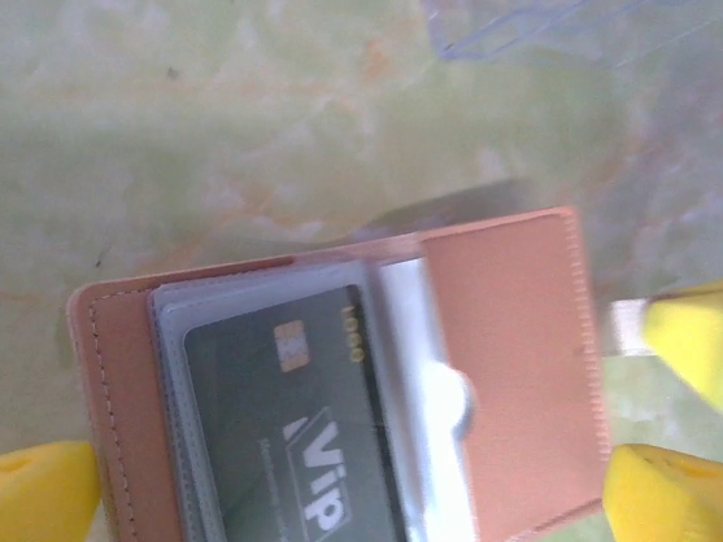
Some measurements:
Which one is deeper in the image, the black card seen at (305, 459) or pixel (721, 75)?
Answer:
pixel (721, 75)
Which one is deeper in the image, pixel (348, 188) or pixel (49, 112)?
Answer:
pixel (348, 188)
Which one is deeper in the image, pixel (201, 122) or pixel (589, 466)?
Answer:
pixel (589, 466)
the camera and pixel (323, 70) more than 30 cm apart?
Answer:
nope
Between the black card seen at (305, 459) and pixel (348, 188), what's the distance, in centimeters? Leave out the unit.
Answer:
8.0
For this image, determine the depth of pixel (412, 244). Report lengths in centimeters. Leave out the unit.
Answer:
14.5
